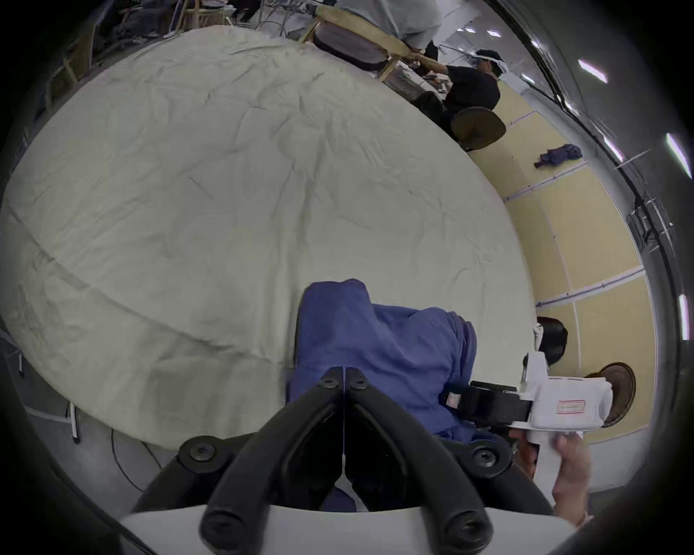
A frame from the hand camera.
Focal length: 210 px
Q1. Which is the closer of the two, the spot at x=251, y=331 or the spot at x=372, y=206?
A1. The spot at x=251, y=331.

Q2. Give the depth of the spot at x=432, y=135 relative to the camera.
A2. 62 cm.

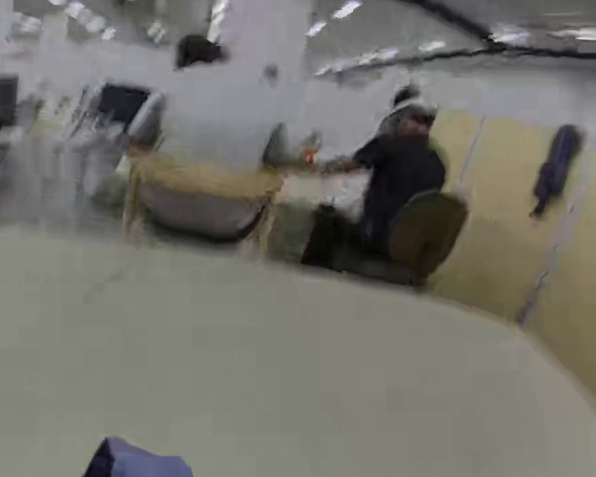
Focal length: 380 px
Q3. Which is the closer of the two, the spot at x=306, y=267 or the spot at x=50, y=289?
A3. The spot at x=50, y=289.

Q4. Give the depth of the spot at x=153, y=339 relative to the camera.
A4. 60 cm.

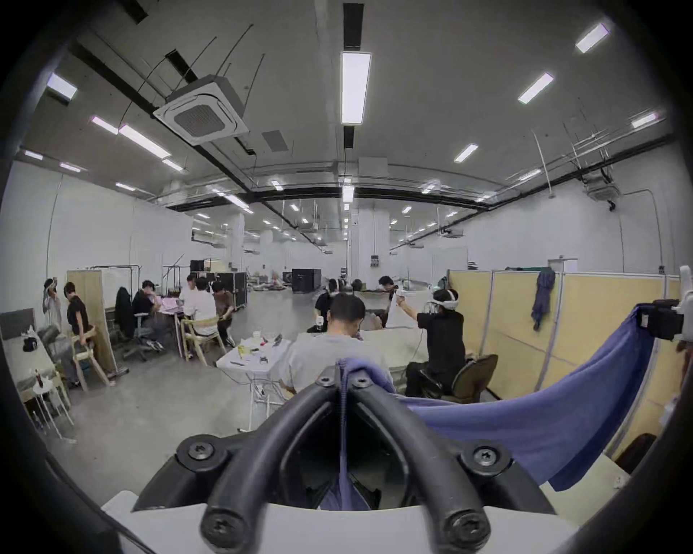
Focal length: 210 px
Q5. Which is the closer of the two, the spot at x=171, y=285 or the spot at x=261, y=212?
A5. The spot at x=171, y=285.

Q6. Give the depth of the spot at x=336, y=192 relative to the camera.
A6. 562 cm.

